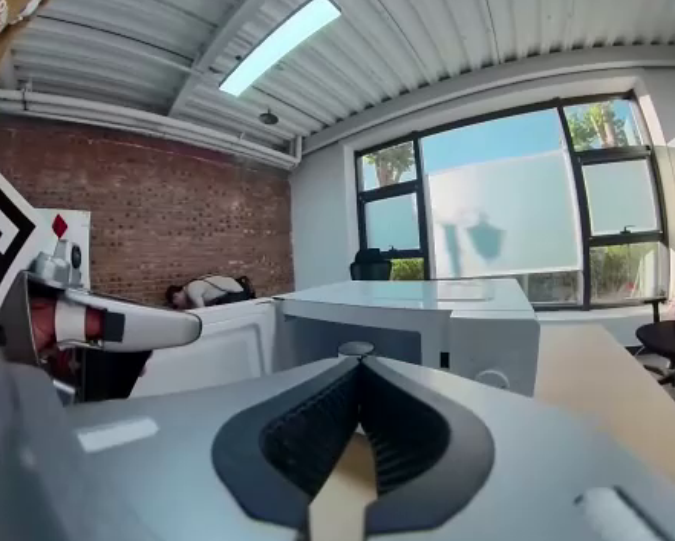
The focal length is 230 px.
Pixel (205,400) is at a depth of 7.1 cm.
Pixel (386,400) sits 8.9 cm from the camera.
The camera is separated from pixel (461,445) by 4.9 cm.
